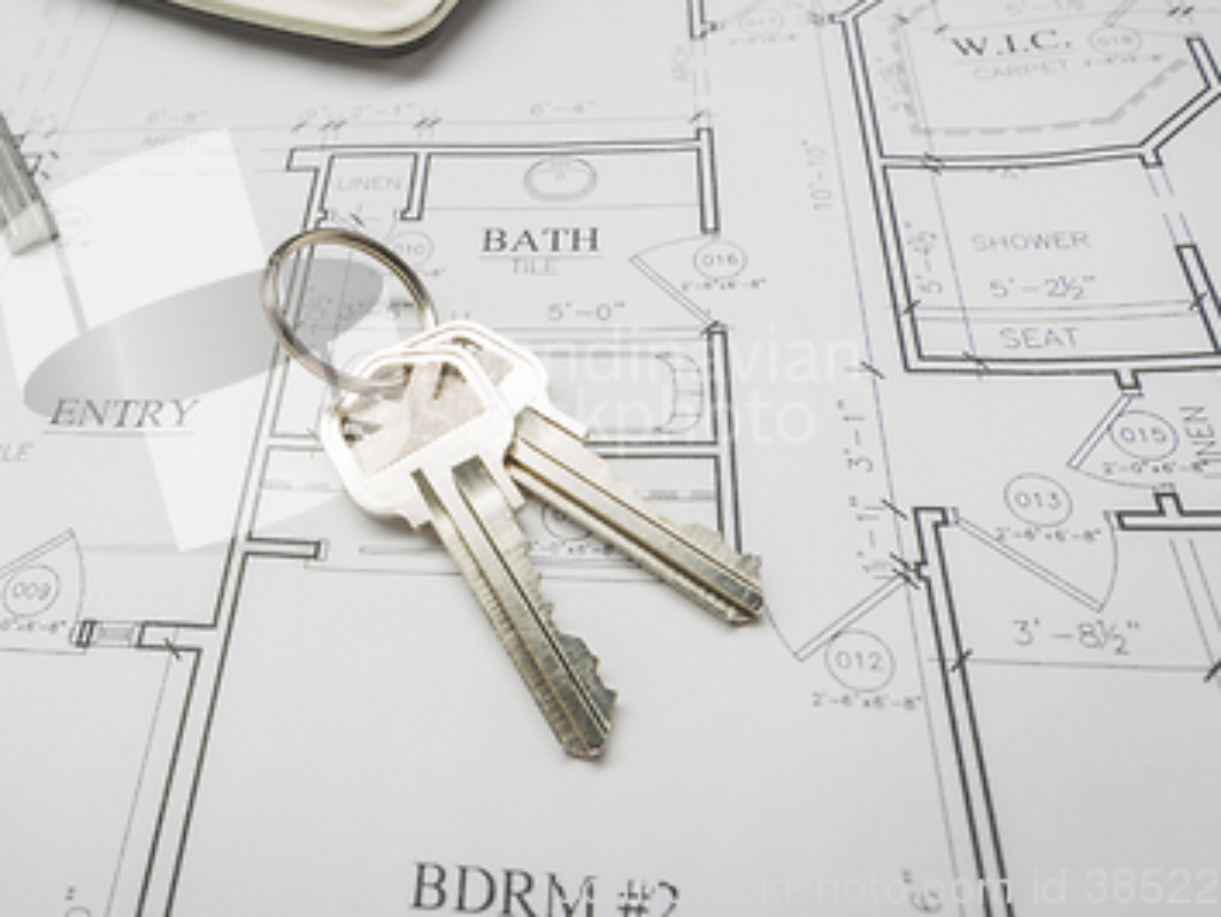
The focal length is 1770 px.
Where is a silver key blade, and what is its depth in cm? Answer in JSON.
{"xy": [519, 608], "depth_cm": 19.2}
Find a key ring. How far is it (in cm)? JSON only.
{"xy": [288, 329], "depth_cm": 21.3}
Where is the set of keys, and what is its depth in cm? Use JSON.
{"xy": [484, 470], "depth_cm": 20.4}
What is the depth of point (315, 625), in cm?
19.8
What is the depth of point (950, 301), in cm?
21.5
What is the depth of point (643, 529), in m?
0.196
